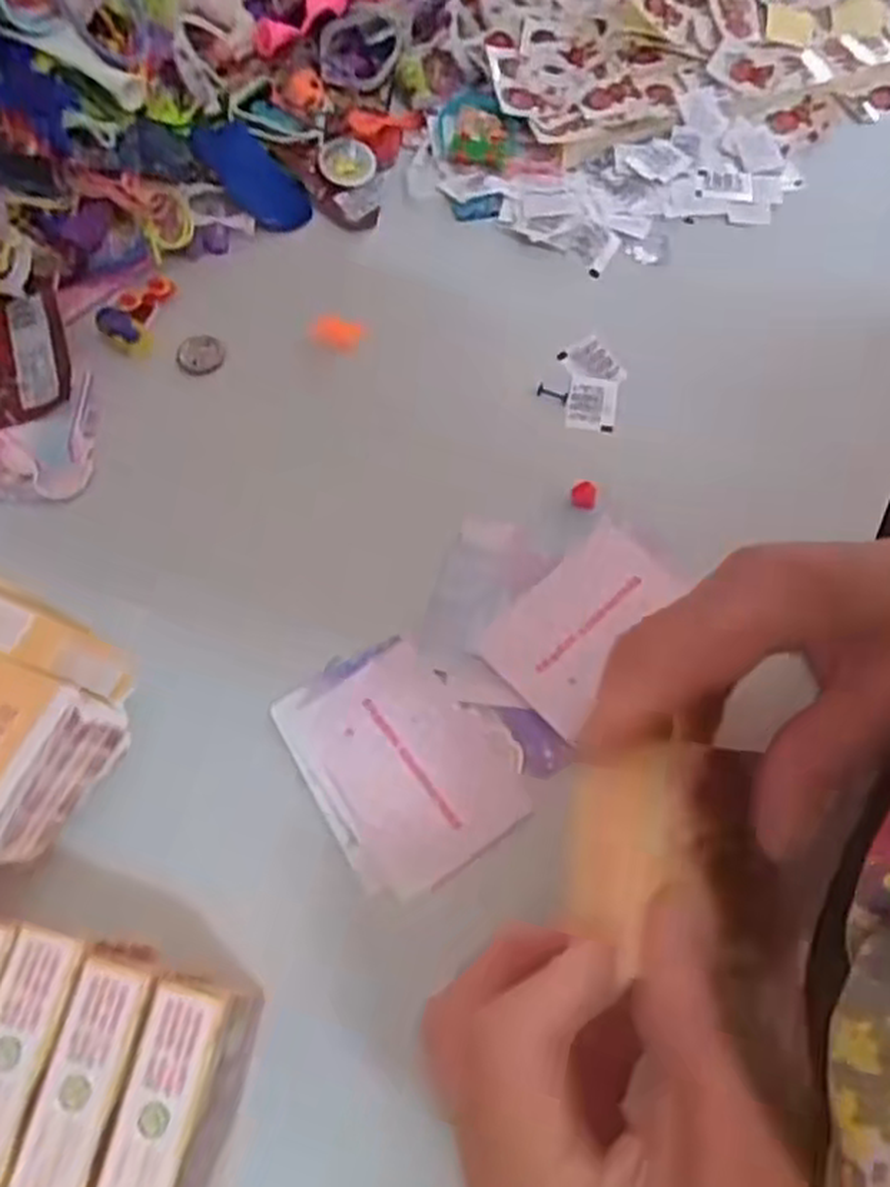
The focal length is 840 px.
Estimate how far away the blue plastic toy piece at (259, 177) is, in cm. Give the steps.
Endpoints: (200, 126), (300, 228)
Actual size: about 7.9 cm
Apparent size = sqrt((300 - 200)^2 + (228 - 126)^2) = 143 px
Distance from the camera = focal length * actual size / apparent size = 840 * 7.9 / 143 = 46.4 cm
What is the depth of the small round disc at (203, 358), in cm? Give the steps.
Endpoints: (175, 355), (226, 355)
Actual size: about 2.6 cm
Apparent size = 226 - 175 = 51 px
Distance from the camera = focal length * actual size / apparent size = 840 * 2.6 / 51 = 42.8 cm
